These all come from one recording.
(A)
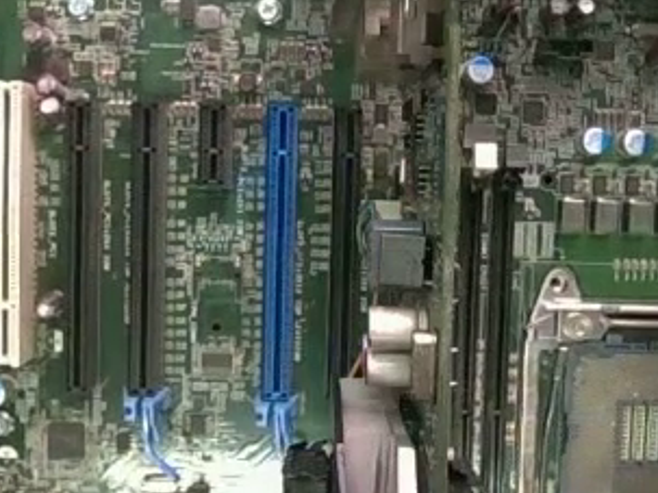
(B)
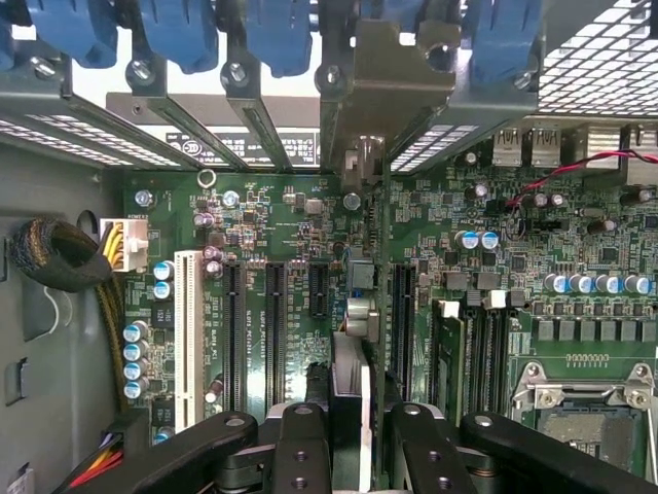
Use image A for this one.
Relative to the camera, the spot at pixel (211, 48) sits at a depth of 262 mm.
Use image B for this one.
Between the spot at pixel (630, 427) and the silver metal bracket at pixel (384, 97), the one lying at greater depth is the spot at pixel (630, 427).
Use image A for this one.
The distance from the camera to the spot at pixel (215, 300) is 269 mm.
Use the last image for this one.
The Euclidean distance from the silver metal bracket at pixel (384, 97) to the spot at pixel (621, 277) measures 181 mm.
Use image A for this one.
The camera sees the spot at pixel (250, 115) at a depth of 264 mm.
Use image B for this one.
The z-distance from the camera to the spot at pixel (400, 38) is 82 mm.
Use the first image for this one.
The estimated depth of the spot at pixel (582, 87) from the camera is 264 mm.
